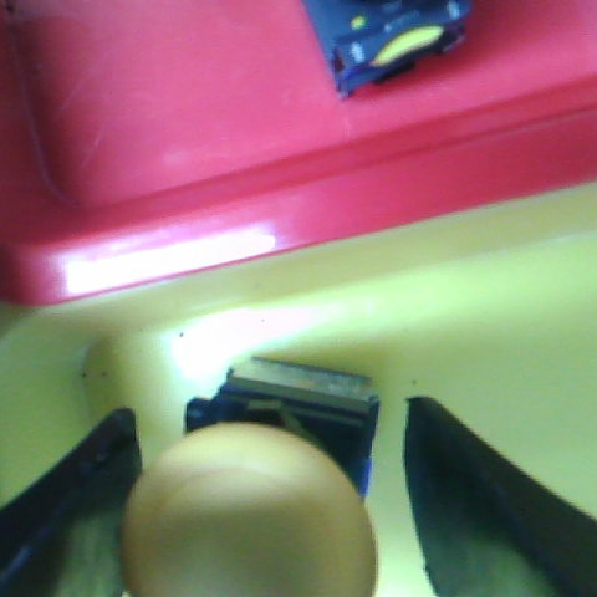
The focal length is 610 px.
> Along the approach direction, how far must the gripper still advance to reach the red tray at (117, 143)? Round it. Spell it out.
Three inches
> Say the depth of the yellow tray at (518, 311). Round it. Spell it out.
Six inches
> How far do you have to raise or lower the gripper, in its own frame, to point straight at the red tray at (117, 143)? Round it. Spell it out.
Up two inches
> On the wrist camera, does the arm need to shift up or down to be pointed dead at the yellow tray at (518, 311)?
Up
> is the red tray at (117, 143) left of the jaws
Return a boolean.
True
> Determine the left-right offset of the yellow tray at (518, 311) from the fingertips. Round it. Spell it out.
Right two inches
